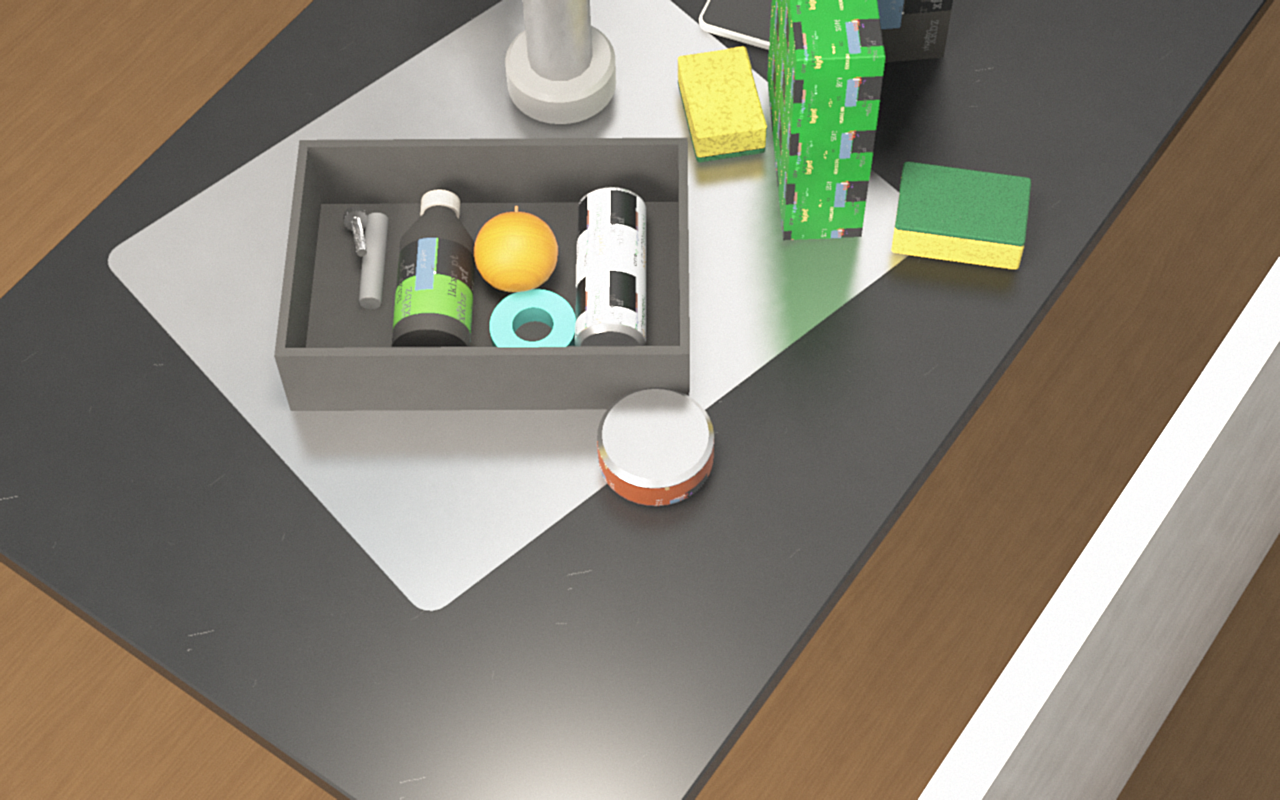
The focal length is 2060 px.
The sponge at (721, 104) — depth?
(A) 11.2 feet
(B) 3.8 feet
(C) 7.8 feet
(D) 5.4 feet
D
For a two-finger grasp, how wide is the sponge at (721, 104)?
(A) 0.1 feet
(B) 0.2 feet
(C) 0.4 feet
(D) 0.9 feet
B
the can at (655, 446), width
0.3 feet
